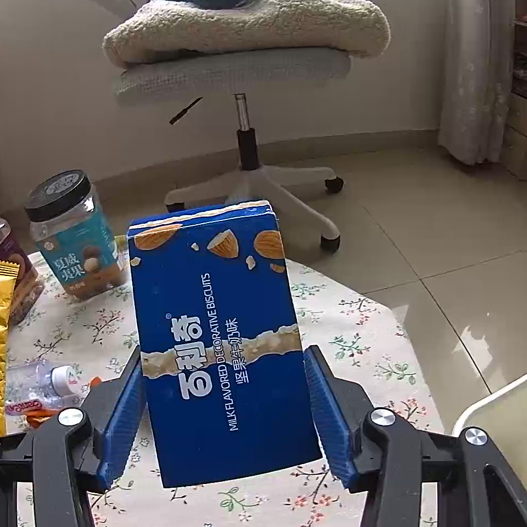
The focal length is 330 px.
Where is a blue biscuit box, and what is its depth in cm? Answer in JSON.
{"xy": [223, 350], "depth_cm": 10.4}
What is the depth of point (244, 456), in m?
0.095
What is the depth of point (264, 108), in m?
1.149
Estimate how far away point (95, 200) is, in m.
0.396
